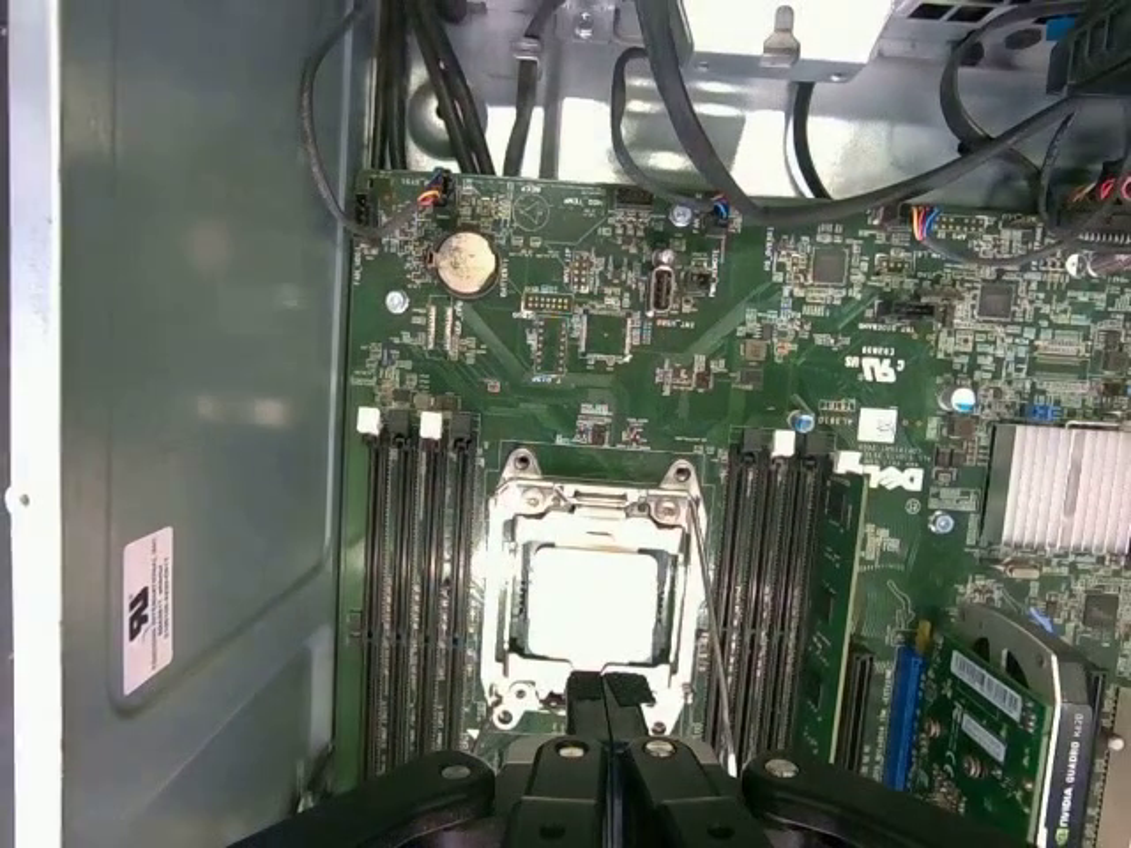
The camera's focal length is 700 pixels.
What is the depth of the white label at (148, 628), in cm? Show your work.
Physical size ≈ 3.1 cm
Edges: (148, 534), (148, 681)
Apparent size = 681 - 534 = 147 px
Depth = focal length * physical size / apparent size = 700 * 3.1 / 147 = 14.8 cm
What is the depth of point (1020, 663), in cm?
19.9
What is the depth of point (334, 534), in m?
0.251
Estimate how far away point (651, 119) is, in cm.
25.1
